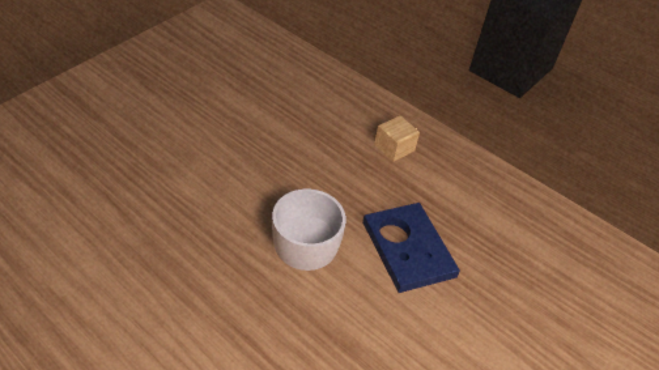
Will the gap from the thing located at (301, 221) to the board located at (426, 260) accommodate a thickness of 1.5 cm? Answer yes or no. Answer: yes
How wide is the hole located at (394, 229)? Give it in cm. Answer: about 2.7 cm
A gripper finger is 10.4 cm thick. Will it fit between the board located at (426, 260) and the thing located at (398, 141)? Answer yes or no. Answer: no
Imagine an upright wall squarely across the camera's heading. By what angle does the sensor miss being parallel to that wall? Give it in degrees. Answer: about 48 deg
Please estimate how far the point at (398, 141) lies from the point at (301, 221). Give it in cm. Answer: about 12.6 cm
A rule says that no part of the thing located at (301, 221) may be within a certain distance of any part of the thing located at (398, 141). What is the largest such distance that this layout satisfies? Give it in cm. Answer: about 10.3 cm
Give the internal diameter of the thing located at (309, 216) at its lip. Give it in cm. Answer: about 5.5 cm
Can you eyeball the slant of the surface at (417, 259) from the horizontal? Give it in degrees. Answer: about 1 deg
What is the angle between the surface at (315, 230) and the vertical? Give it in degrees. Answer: about 90 deg
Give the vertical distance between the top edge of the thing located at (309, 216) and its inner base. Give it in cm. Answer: about 3.1 cm
